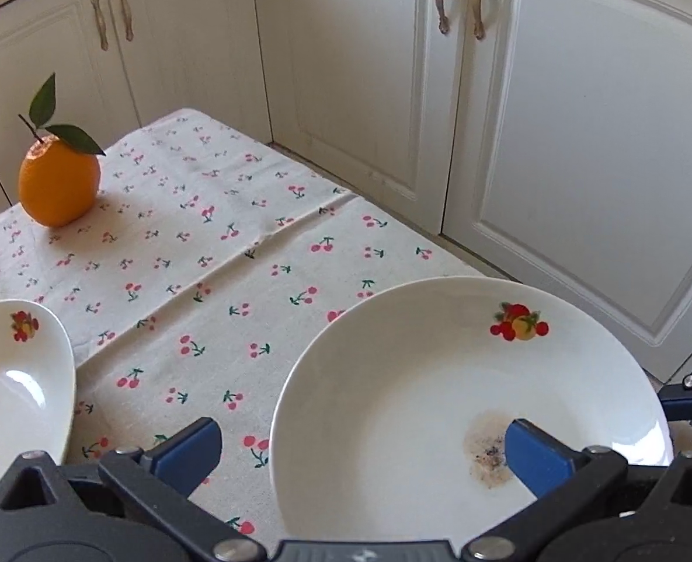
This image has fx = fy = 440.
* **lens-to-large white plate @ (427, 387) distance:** 20.8 cm
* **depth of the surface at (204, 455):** 11.5 cm
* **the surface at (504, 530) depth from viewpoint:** 6.0 cm
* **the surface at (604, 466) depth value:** 7.6 cm
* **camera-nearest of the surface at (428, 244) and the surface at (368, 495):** The surface at (368, 495)
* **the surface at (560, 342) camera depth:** 20.7 cm
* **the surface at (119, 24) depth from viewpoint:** 76.2 cm
